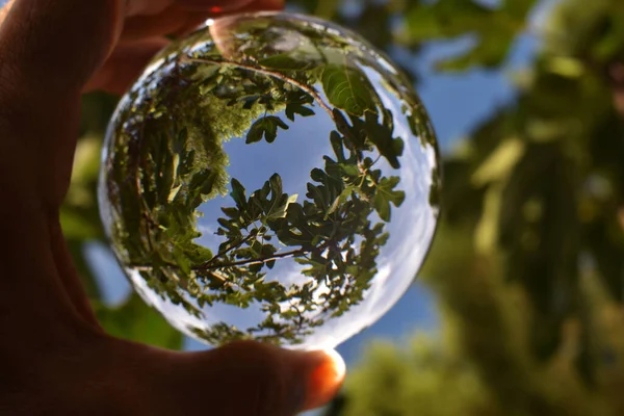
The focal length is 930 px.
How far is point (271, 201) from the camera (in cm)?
21.1
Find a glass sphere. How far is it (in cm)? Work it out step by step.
Pixel: (270, 181)
Edges: (105, 156), (436, 209)
Apparent size = √((436 − 105)² + (209 − 156)²) = 335 px
Physical size ≈ 8.0 cm
Depth = focal length × physical size / apparent size = 930 × 8.0 / 335 = 22.2 cm
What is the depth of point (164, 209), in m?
0.220
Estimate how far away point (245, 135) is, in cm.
21.1
